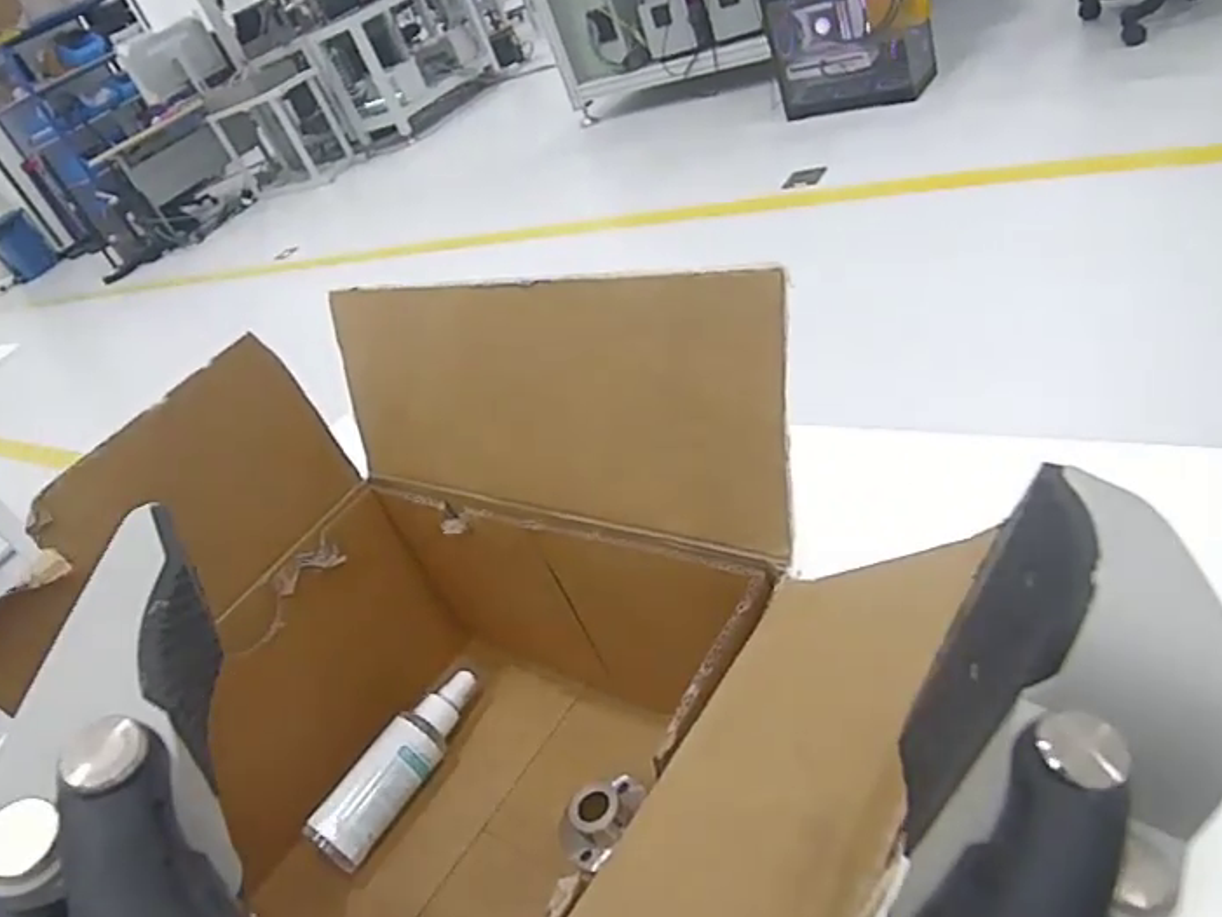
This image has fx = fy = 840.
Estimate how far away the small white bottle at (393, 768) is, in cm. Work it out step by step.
True span ≈ 13.8 cm
Edge pixels: (325, 855), (469, 671)
Apparent span = √((469 - 325)² + (855 - 671)²) = 234 px
Depth = focal length · true span / apparent span = 840 · 13.8 / 234 = 49.5 cm
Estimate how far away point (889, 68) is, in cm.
273.2
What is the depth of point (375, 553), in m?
0.55
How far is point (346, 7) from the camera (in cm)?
495.9
